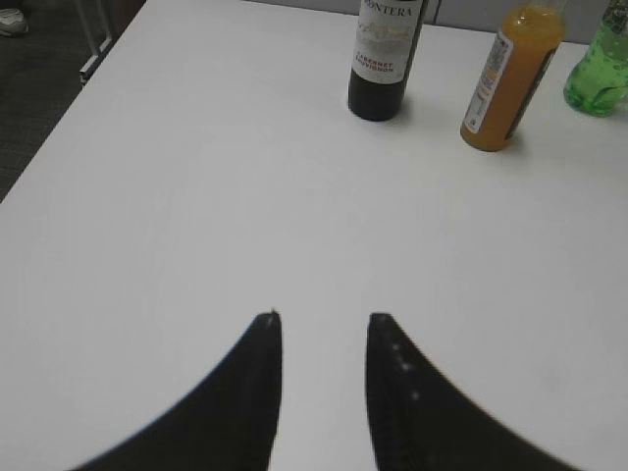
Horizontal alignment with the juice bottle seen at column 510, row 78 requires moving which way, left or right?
Right
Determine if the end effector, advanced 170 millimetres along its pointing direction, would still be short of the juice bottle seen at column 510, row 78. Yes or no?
Yes
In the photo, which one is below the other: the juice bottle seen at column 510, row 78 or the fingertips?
The fingertips
